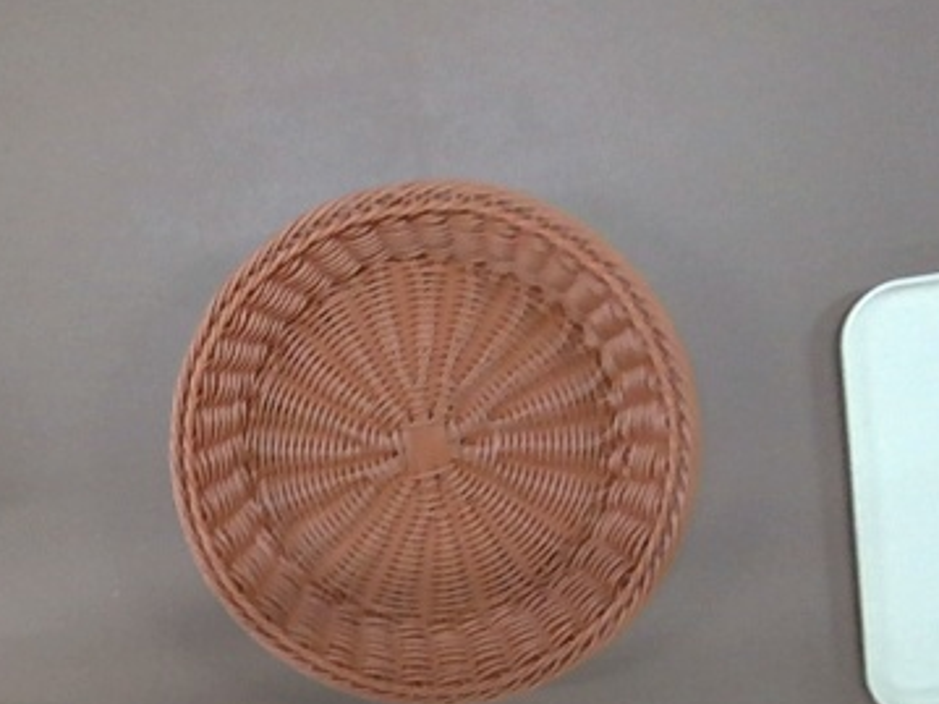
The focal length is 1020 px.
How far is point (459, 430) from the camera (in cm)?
60.5
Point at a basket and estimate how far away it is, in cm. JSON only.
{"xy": [435, 438], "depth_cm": 60.6}
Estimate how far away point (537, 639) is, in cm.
59.6
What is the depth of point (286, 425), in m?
0.615
